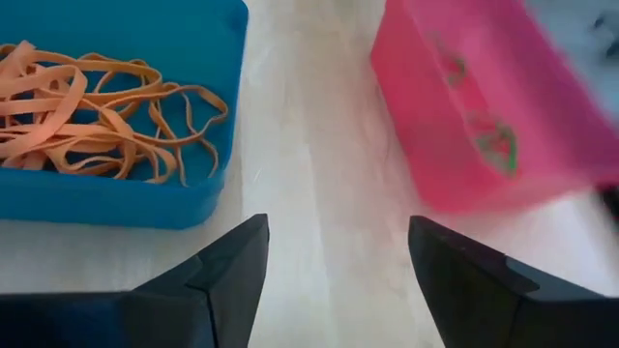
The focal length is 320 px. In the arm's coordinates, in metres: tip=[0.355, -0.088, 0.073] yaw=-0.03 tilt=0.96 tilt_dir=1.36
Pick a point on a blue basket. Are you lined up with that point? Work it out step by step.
Blue basket: pixel (184, 35)
Going straight down, the gripper lands at: (295, 285)
Gap right in the picture ≈ -0.084 m
Gap up in the picture ≈ 0.134 m
Picture right, in the arm's axes = (cos(yaw), sin(yaw)) = (cos(-0.03), sin(-0.03)) = (1.000, -0.030)
Picture up, in the arm's axes = (-sin(yaw), cos(yaw)) = (0.030, 1.000)
Move = gap right × picture right + gap up × picture up = -0.084 × (1.000, -0.030) + 0.134 × (0.030, 1.000) = (-0.080, 0.137) m
New position = tip + move = (0.355, -0.088) + (-0.080, 0.137) = (0.275, 0.049) m
Length of the move = √((-0.080)² + 0.137²) = 0.159 m
Lined up (within 0.02 m)? 0.159 ≥ 0.02, so no
